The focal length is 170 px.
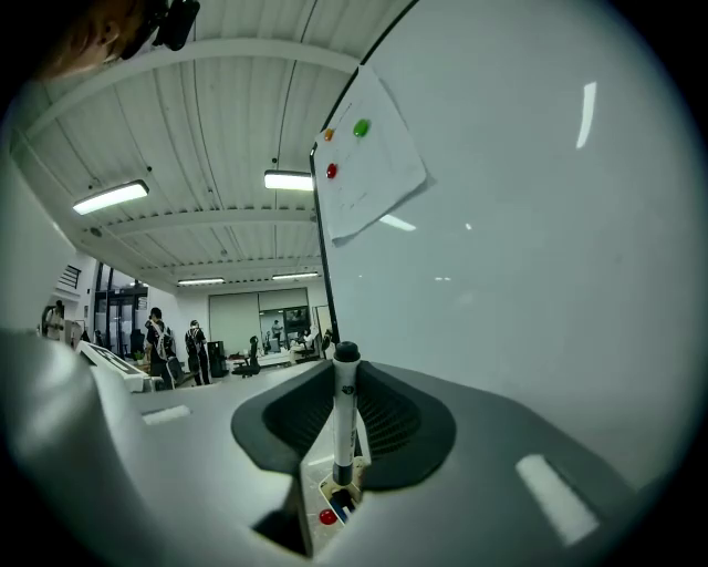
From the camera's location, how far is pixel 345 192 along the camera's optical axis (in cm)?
26.8

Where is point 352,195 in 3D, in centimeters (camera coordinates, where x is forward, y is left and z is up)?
(25.2, 0.1, 13.7)

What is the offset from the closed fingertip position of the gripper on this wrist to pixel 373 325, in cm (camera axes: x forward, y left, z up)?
(11.7, -3.5, -0.8)

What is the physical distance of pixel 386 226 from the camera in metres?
0.20

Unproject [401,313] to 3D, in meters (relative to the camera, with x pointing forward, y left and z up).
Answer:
(0.183, -0.054, -0.038)

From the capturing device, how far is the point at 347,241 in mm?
268

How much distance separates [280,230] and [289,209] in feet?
2.03

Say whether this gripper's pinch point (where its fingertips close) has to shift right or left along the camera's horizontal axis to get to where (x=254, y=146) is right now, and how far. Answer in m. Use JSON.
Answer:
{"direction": "left", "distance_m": 0.927}

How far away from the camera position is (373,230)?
0.21 metres

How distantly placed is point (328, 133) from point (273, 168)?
5.605ft

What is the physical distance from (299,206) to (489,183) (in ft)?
8.26

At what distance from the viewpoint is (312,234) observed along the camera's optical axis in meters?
3.07

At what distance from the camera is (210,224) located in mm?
1761

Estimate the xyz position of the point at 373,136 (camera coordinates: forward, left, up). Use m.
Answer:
(0.201, -0.030, 0.212)

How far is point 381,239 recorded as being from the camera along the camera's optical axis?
0.20 meters

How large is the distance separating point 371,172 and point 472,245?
172mm

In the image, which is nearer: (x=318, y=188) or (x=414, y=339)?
(x=414, y=339)

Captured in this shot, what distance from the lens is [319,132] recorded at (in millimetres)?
1255

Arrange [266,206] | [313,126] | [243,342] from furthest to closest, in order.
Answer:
[243,342] → [266,206] → [313,126]

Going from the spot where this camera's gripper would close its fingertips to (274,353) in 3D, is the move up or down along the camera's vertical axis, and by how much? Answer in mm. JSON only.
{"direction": "down", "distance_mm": 1915}

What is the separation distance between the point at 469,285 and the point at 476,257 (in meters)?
0.02

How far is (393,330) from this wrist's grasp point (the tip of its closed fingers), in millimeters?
103

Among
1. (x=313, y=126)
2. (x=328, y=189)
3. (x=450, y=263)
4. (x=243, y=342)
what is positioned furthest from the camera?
(x=243, y=342)

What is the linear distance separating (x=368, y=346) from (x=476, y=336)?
0.15 m

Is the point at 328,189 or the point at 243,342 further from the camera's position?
the point at 243,342

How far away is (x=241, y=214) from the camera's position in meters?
1.93
